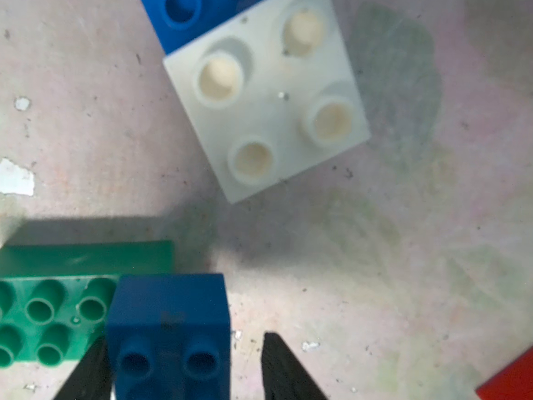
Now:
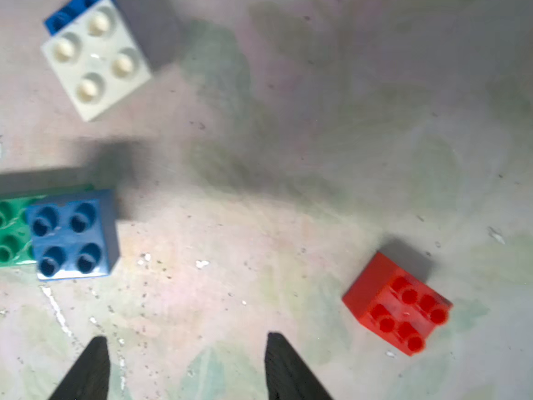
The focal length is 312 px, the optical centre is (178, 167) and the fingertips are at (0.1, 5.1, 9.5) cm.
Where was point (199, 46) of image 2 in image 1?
[372, 53]
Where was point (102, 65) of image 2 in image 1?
[290, 111]
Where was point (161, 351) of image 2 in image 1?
out of view
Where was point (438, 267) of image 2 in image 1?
out of view
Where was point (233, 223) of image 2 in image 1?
[362, 302]
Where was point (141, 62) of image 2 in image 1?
[359, 112]
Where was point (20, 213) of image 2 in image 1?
[75, 300]
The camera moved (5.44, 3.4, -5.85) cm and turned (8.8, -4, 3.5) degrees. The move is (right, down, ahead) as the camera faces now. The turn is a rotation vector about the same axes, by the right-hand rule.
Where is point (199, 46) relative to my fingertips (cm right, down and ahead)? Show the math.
Match in image 1: (372, 53)
Lens distortion: small
Without the rotation = (372, 53) rotated by (-8.8, 4, -3.5) degrees = (388, 89)
Parallax in x = 388 − 199 = 189 px
Pixels from centre = 388 − 178 = 210 px
Depth = (focal length × move right − pixels from centre × move ahead) ÷ parallax = (312 × 5.44 − 210 × (-5.85)) ÷ 189 = (1697.28 − (-1228.5)) ÷ 189 = 2925.78 ÷ 189 = 15.5 cm
Right of the camera ≈ 1.1 cm
Down from the camera ≈ -5.6 cm
From the fingertips = (right, down, depth) − fingertips = (1.1, -5.6, 15.5) − (0.1, 5.1, 9.5) = (1.0, -10.7, 6.0) cm
Between the fingers? no
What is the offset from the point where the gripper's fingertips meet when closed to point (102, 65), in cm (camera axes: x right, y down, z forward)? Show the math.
Match in image 1: (290, 111)
Lens distortion: small
Without the rotation = (290, 111) rotated by (-8.8, 4, -3.5) degrees = (311, 151)
Parallax in x = 311 − 102 = 209 px
Pixels from centre = 311 − 178 = 133 px
Depth = (focal length × move right − pixels from centre × move ahead) ÷ parallax = (312 × 5.44 − 133 × (-5.85)) ÷ 209 = (1697.28 − (-778.05)) ÷ 209 = 2475.33 ÷ 209 = 11.8 cm
Right of the camera ≈ -2.9 cm
Down from the camera ≈ -3.6 cm
From the fingertips = (right, down, depth) − fingertips = (-2.9, -3.6, 11.8) − (0.1, 5.1, 9.5) = (-3.0, -8.7, 2.3) cm
Between the fingers? no
